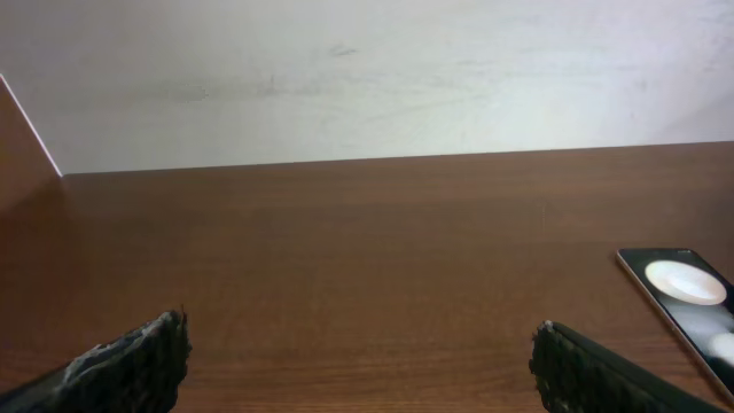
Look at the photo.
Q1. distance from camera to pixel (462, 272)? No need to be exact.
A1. It's about 371 mm away.

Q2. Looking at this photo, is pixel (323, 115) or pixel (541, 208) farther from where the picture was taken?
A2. Pixel (323, 115), by depth.

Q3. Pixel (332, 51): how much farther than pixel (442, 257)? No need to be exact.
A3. It's 145 mm farther away.

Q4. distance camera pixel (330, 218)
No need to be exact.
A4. Maybe 472 mm.

